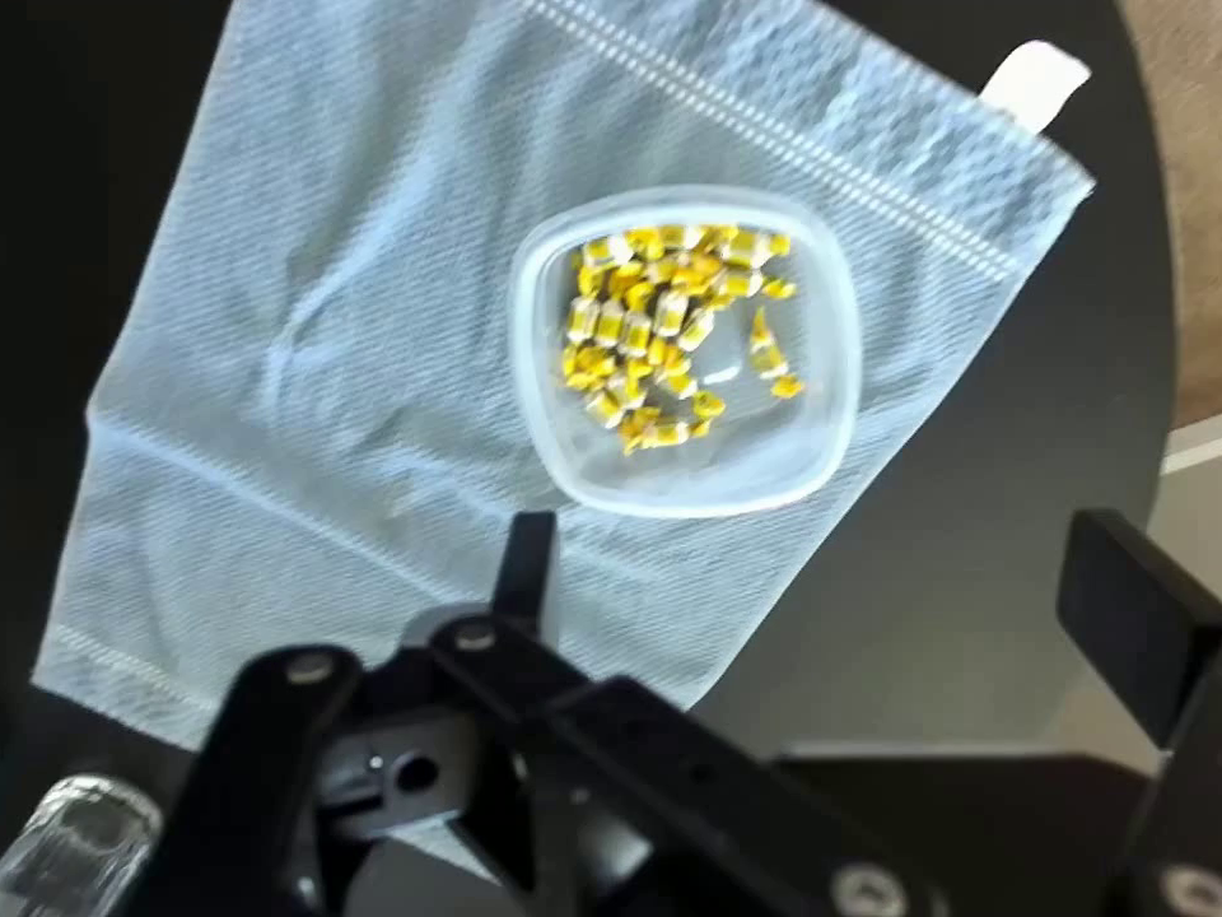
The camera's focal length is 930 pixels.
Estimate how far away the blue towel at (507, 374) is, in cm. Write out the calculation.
Actual size ≈ 50.1 cm
Opposite edges: (101, 374), (960, 374)
Size in the image = 960 - 101 = 859 px
Depth = focal length × actual size / size in the image = 930 × 50.1 / 859 = 54.2 cm
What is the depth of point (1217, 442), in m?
1.330
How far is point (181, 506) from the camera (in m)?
0.600
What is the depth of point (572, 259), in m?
0.496
